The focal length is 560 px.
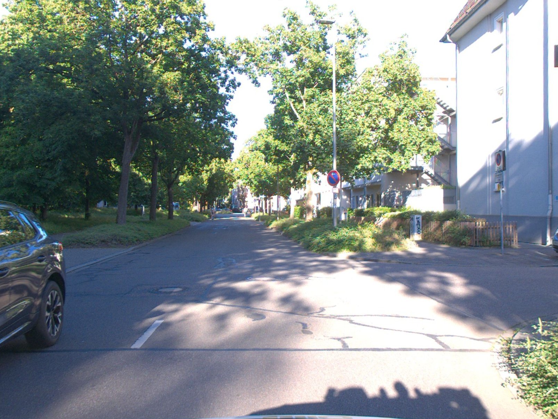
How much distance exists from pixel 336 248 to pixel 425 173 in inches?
1149

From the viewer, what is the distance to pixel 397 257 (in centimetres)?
1665

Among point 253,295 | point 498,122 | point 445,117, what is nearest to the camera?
point 253,295

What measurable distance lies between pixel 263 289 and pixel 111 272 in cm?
468

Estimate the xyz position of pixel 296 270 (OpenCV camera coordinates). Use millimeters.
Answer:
(411, 1350, 13091)

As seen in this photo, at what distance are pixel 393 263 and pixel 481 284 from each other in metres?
4.16

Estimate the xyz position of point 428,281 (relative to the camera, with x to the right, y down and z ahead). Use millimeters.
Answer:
(2987, 1383, 11294)

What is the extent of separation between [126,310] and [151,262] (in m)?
7.32

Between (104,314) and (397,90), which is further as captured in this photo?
(397,90)

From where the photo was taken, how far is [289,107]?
37.5 metres

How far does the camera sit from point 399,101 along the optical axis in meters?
32.6

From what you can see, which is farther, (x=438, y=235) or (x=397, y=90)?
(x=397, y=90)

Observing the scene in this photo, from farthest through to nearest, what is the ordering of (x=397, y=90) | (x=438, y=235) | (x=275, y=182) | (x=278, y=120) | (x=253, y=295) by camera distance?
(x=275, y=182) > (x=278, y=120) > (x=397, y=90) > (x=438, y=235) > (x=253, y=295)

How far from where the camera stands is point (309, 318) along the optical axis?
25.4 feet

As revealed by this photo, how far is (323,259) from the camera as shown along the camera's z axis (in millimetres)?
15944

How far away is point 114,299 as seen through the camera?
938cm

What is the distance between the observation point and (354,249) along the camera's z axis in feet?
63.2

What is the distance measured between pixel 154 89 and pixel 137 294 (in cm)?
1438

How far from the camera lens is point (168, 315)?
786cm

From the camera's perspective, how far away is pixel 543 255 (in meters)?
16.4

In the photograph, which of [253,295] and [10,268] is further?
[253,295]

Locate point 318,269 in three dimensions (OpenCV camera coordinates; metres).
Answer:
(0.93, 1.34, 13.30)

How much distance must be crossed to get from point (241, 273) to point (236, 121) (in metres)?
26.6
